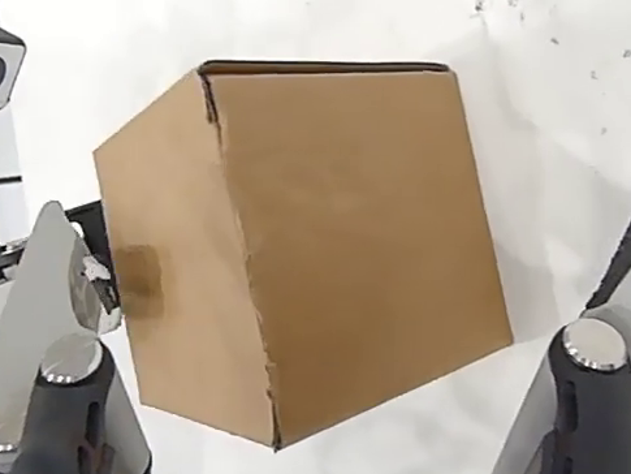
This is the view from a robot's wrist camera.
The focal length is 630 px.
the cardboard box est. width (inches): 4.3
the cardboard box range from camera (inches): 5.7
